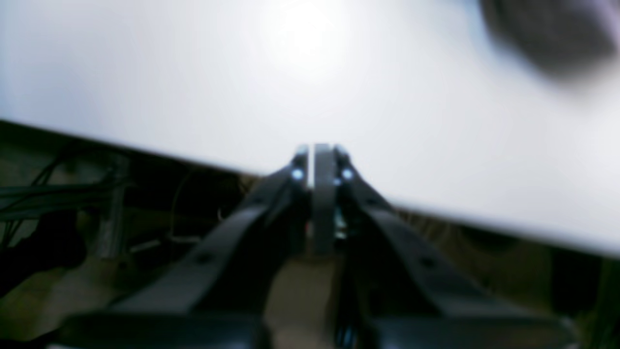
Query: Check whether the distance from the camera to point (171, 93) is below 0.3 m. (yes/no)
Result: yes
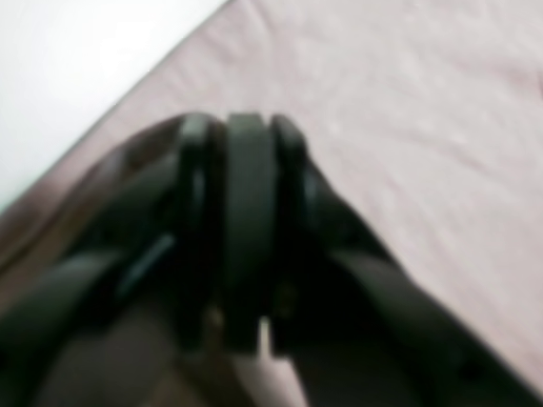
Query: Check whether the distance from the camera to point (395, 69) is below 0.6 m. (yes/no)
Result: yes
